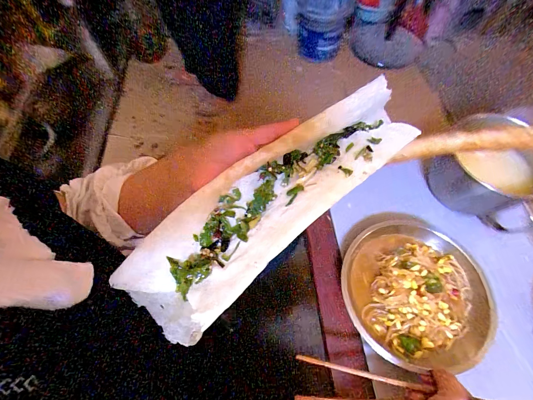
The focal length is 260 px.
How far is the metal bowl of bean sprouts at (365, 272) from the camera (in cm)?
36.2
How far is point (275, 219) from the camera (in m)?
0.242
